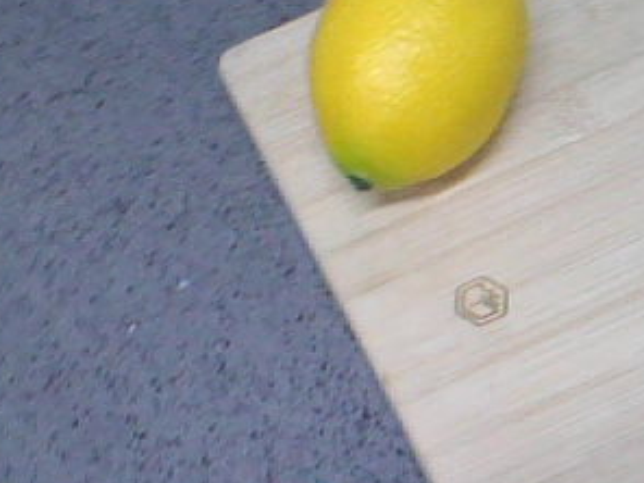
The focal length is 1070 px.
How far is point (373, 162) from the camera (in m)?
0.33
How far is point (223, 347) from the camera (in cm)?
36.5
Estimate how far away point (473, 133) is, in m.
0.33
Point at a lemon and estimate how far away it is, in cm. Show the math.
Position in the image: (418, 46)
Opposite edges: (312, 57), (523, 57)
Size in pixels = 523 - 312 = 211 px
True size ~ 6.5 cm
Depth = focal length * true size / size in pixels = 1070 * 6.5 / 211 = 33.0 cm
